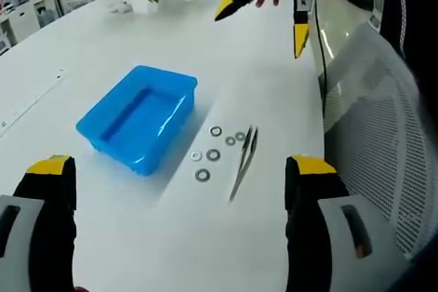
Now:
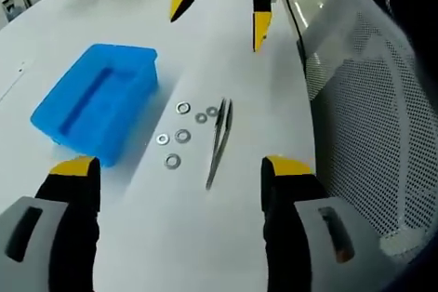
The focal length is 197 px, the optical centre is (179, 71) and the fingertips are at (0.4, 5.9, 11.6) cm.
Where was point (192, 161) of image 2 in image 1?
[220, 176]
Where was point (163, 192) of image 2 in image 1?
[192, 202]
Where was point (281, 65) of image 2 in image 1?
[304, 96]
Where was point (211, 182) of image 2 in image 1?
[234, 195]
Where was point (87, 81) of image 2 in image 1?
[129, 97]
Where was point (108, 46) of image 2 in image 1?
[151, 69]
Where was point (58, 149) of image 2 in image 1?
[97, 155]
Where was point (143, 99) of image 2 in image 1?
[181, 121]
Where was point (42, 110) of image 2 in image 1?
[87, 119]
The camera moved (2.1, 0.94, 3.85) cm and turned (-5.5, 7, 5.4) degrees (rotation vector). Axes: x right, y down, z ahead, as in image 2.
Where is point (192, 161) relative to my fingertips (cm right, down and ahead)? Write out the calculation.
Same point in image 1: (220, 176)
Lens distortion: too large to triangulate
Depth by eye ≈ 20.1 cm
Right of the camera ≈ 1.5 cm
Down from the camera ≈ 9.9 cm
From the fingertips = (right, down, depth) - fingertips = (1.5, 9.9, 20.1) - (0.4, 5.9, 11.6) = (1.1, 4.0, 8.5) cm
Would the fingertips close on that exact spot? no
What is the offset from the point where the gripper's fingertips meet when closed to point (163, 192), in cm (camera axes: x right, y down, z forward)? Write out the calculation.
Same point in image 1: (192, 202)
Lens distortion: too large to triangulate
Depth by eye ≈ 17.7 cm
Right of the camera ≈ -1.7 cm
Down from the camera ≈ 12.5 cm
From the fingertips = (right, down, depth) - fingertips = (-1.7, 12.5, 17.7) - (0.4, 5.9, 11.6) = (-2.1, 6.6, 6.1) cm
Would the fingertips close on that exact spot? no
